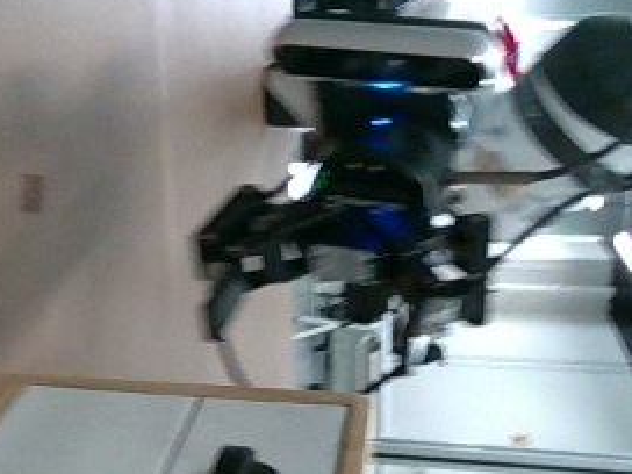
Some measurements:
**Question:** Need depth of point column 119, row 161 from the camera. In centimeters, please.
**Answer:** Depth: 70.0 centimeters.

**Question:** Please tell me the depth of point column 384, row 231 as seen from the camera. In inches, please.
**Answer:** 21.8 inches from the camera.

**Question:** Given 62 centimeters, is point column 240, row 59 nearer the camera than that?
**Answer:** No.

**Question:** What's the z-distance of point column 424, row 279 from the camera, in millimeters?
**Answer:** About 553 millimeters.

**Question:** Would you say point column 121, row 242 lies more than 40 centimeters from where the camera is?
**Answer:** Yes.

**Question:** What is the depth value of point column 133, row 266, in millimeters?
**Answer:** It's about 744 millimeters away.

